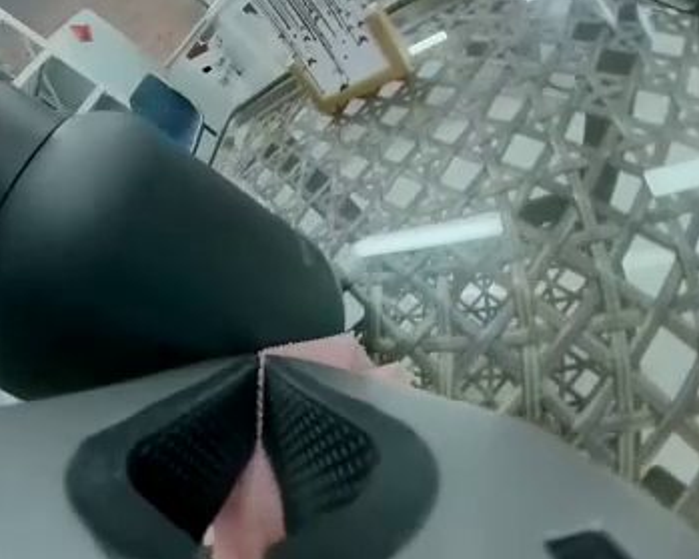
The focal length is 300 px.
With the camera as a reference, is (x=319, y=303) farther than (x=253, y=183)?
No

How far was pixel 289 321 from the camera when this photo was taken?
13.0 cm

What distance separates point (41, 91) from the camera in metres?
1.11

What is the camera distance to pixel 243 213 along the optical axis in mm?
118

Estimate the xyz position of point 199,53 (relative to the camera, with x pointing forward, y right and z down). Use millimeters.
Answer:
(1847, -1186, -1894)

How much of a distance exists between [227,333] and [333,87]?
26.0cm

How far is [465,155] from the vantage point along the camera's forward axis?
0.637 ft

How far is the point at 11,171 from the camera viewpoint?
48 mm

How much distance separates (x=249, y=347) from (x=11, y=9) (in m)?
3.36

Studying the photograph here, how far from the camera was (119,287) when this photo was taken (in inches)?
2.85

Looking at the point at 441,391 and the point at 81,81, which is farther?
the point at 81,81

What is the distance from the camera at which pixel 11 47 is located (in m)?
0.82

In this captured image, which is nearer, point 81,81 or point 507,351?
point 507,351

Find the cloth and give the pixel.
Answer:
(249,505)

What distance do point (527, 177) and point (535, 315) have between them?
78 mm

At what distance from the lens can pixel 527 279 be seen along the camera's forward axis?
0.15 metres

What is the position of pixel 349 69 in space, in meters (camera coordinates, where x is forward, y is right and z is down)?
(0.239, 0.010, -0.191)

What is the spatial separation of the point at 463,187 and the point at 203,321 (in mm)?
170
